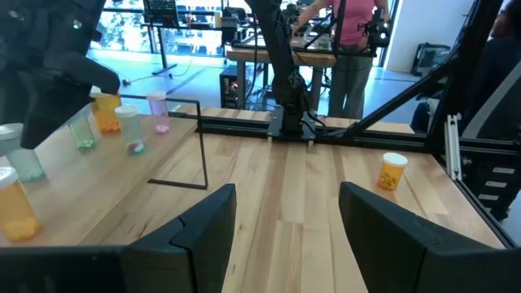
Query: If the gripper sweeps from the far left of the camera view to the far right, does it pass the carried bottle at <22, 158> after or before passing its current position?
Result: before
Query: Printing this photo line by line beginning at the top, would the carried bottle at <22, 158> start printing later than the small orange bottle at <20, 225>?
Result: no
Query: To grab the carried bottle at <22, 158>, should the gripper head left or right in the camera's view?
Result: left
